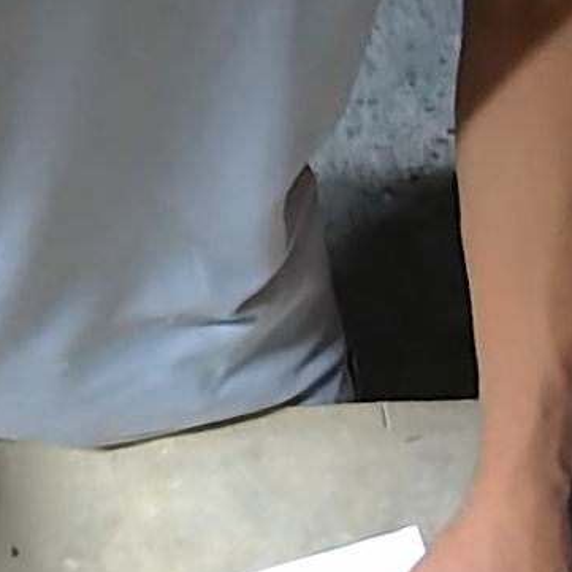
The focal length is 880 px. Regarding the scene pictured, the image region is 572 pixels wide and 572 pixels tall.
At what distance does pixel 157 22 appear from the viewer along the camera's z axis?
9.95 inches

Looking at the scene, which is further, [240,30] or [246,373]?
[246,373]

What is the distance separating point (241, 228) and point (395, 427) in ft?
0.747

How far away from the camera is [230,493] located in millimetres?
517

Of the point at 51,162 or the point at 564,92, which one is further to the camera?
the point at 564,92

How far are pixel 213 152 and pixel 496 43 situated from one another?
12.6 cm

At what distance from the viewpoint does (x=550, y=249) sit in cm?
37.6

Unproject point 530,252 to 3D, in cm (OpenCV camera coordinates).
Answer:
(9.8, -1.3, 37.8)

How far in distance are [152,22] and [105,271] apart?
5.18 inches

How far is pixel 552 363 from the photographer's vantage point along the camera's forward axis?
0.392 m

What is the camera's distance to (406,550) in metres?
0.516

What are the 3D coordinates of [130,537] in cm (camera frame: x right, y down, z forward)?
(-9.1, 14.8, 50.0)

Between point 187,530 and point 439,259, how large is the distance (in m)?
1.001

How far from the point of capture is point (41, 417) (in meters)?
0.434

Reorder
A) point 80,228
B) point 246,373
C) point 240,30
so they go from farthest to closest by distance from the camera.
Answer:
point 246,373 > point 80,228 > point 240,30

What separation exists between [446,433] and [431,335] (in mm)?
894

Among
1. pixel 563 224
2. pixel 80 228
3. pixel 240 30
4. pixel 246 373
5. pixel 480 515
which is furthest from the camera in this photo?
pixel 246 373

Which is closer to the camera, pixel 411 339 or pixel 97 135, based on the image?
pixel 97 135

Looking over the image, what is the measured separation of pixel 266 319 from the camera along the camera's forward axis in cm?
46.9

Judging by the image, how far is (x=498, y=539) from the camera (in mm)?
409

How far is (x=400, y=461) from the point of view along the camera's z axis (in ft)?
1.758

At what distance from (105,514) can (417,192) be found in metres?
1.072

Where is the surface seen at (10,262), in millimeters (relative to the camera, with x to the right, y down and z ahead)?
(-104, -9, 327)
